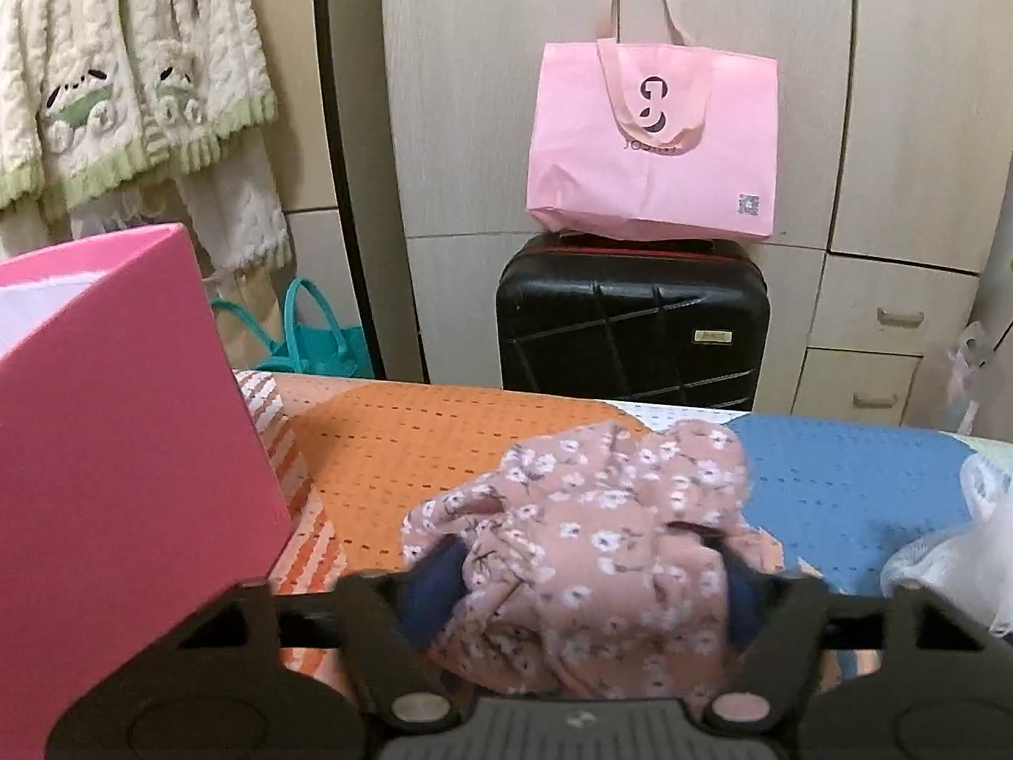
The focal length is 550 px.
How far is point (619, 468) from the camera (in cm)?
14.4
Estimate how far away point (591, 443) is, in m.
0.153
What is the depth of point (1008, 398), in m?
0.732
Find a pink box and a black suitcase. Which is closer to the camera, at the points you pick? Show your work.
Pink box: pixel (133, 496), depth ≈ 9.5 cm
Black suitcase: pixel (666, 321), depth ≈ 64.9 cm
Depths: 9.5 < 64.9
Closer to the camera: pink box
